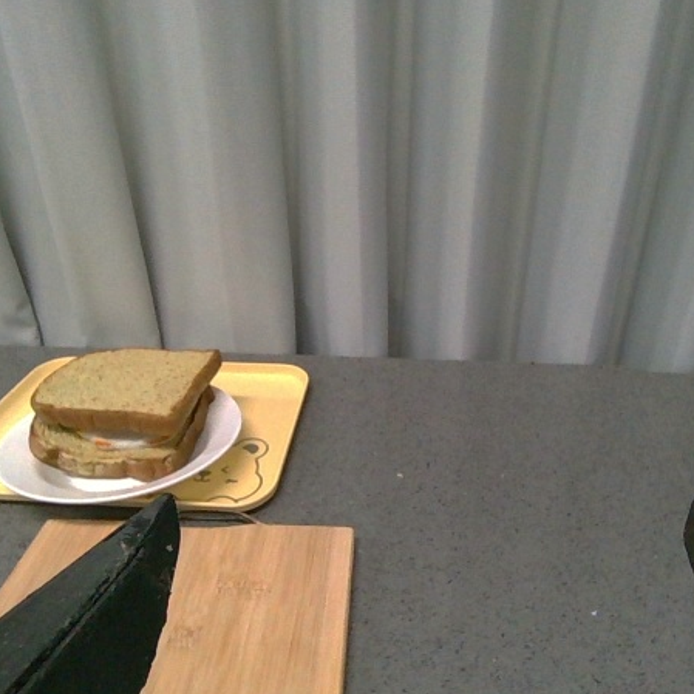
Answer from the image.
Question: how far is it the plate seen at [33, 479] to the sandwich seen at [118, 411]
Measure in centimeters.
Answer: 9.1 centimeters

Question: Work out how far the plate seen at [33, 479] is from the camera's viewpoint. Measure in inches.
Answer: Somewhere near 19.4 inches.

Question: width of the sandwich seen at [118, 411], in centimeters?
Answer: Maybe 13.7 centimeters.

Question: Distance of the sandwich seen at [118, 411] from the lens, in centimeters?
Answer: 48.6 centimeters from the camera.

